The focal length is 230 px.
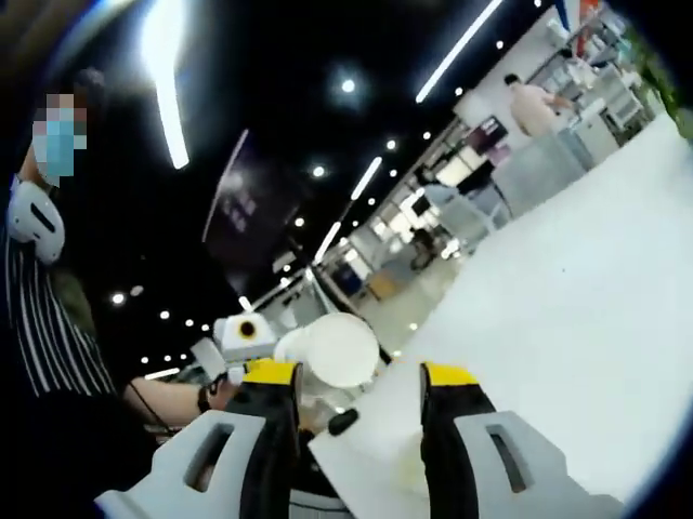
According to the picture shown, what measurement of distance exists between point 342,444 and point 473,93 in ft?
18.652

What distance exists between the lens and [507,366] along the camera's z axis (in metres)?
0.305

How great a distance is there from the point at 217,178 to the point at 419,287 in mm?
4161

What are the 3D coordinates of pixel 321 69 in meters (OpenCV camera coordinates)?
(-0.431, -2.234, 1.920)

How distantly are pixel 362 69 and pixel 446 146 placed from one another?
3515mm

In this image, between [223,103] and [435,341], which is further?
[223,103]

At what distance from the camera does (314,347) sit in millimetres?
137

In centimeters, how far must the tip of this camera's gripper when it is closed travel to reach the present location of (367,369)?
2.0

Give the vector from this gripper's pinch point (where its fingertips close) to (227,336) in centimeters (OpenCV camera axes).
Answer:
(-18.4, 4.2, 13.0)

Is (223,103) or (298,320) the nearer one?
(223,103)

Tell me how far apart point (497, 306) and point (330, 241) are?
18.001 feet

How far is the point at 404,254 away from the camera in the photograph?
543.9 centimetres

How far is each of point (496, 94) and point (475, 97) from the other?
0.513m

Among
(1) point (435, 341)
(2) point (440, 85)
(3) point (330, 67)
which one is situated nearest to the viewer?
(1) point (435, 341)

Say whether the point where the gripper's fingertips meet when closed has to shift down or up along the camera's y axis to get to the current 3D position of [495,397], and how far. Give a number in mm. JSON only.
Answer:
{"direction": "down", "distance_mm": 153}

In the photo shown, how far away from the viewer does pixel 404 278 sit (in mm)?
5290

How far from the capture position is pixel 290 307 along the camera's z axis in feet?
19.484

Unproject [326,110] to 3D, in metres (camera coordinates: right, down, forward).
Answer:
(-0.430, -2.056, 2.580)

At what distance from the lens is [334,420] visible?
0.500 meters

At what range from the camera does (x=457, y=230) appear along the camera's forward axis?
83.79 inches

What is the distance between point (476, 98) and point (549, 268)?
513.4 cm

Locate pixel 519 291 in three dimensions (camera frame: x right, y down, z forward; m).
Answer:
(0.396, 0.069, 0.465)

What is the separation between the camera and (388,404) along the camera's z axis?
462 mm

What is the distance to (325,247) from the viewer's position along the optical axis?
586.2 centimetres

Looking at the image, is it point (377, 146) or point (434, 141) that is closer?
point (377, 146)

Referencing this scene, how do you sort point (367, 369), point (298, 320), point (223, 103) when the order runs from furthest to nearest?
1. point (298, 320)
2. point (223, 103)
3. point (367, 369)

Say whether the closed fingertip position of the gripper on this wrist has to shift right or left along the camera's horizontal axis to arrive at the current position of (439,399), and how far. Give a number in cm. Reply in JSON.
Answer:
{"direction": "right", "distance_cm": 1.9}
